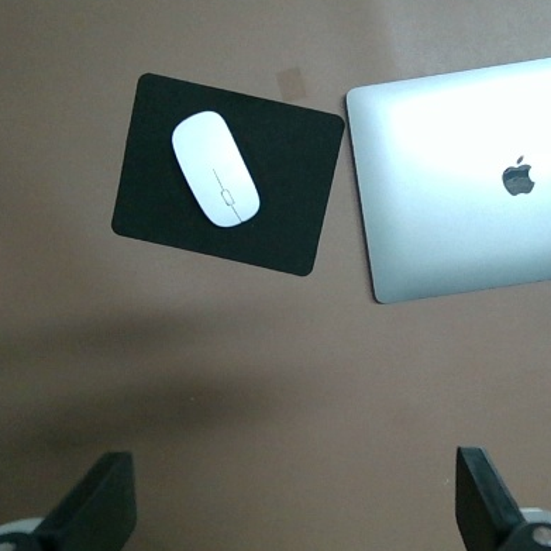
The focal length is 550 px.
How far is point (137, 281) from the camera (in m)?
0.551
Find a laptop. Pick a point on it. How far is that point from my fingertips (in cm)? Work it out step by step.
Where the fingertips would meet: pixel (298, 461), depth: about 16.4 cm
Laptop: pixel (520, 172), depth: about 52.5 cm
Forward = object depth - fingertip depth = 52.5 - 16.4 = 36.1 cm
Right of the fingertips: about 19.2 cm
Down from the fingertips: about -14.2 cm
Distance = sqrt(forward^2 + right^2 + down^2) = sqrt(36.1^2 + 19.2^2 + (-14.2)^2) = 43.3 cm
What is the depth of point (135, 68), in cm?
52.7
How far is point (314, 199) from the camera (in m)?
0.538
